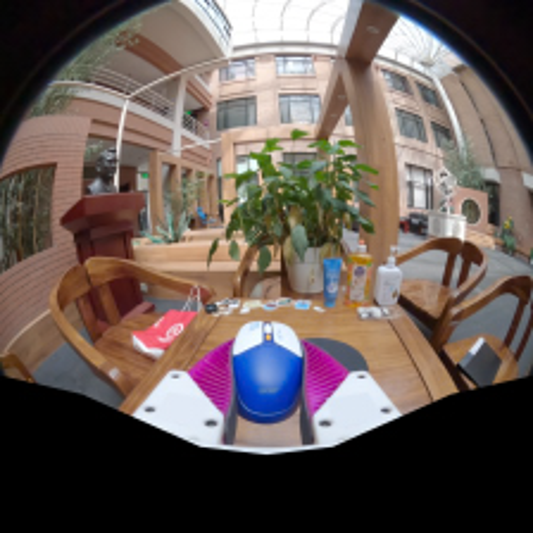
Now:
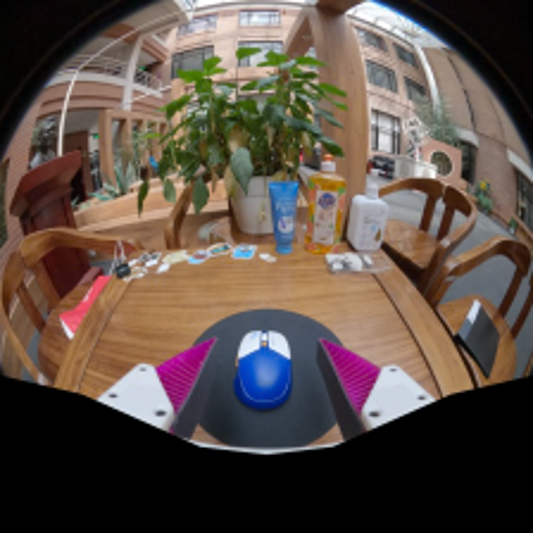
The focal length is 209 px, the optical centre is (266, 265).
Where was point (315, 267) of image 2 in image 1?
[350, 316]
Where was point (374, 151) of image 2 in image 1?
[410, 208]
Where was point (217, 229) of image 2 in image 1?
[271, 286]
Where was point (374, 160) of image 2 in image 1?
[410, 218]
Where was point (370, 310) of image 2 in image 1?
[382, 341]
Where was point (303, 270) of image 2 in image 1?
[342, 317]
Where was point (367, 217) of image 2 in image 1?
[387, 281]
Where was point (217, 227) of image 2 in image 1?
[270, 283]
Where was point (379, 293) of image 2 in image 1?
[390, 331]
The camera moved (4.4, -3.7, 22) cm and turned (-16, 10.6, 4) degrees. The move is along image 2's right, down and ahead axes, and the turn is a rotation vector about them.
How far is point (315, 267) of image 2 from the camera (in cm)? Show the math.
Same point in image 1: (350, 316)
Lens distortion: too large to triangulate
Depth ≈ 41.8 cm
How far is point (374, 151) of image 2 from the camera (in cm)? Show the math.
Same point in image 1: (410, 208)
Lens distortion: too large to triangulate
Depth ≈ 583.1 cm
